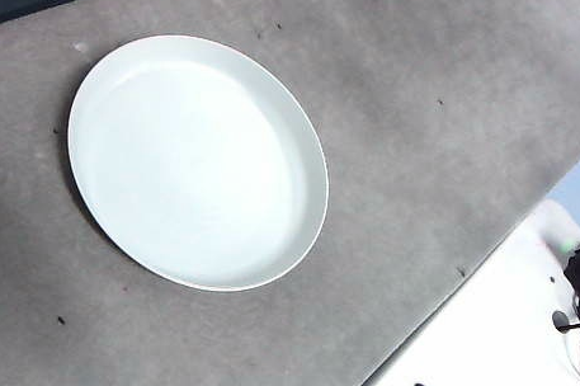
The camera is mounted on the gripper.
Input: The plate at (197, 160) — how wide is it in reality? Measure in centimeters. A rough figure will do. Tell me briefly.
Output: The true width of the plate at (197, 160) is 19cm.
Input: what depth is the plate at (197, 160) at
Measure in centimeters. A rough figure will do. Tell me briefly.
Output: The range from the camera to the plate at (197, 160) is 40cm.
